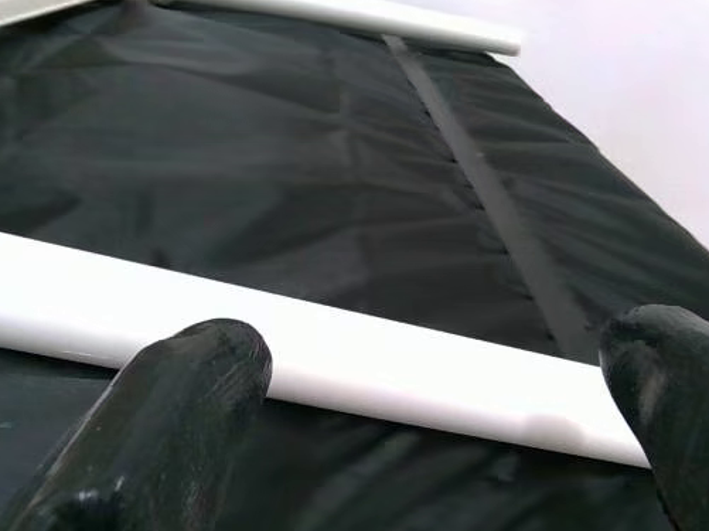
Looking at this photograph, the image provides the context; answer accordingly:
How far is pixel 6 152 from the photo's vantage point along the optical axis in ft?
0.770

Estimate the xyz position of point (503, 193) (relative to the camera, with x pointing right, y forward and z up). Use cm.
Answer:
(7.5, 28.4, 3.7)

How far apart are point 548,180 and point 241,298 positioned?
0.223m

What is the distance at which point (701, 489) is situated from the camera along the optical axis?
0.070 metres

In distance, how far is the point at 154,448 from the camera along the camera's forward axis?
6.4cm

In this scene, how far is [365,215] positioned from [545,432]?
12.4 cm

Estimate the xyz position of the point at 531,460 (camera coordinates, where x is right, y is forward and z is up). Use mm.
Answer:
(44, 138, -48)

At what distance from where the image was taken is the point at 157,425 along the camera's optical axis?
0.066 m

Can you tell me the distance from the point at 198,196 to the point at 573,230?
167 mm

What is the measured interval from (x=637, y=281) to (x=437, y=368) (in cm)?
13.2

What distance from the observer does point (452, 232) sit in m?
0.236

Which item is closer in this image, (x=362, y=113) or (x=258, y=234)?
(x=258, y=234)

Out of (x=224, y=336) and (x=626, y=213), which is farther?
(x=626, y=213)

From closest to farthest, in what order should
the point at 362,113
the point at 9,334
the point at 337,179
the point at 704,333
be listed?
1. the point at 704,333
2. the point at 9,334
3. the point at 337,179
4. the point at 362,113

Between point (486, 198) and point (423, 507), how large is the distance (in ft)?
0.579

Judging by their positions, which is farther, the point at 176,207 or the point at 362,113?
the point at 362,113

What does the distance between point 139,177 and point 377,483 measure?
0.162 metres

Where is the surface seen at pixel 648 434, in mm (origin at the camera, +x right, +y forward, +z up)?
(45, 84, -26)

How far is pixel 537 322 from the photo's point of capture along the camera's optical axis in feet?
0.614

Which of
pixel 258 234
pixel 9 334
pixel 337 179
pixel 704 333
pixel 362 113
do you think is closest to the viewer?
pixel 704 333

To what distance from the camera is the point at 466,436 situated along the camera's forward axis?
0.459 feet

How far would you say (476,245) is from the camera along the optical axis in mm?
230

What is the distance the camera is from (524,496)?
0.435 feet
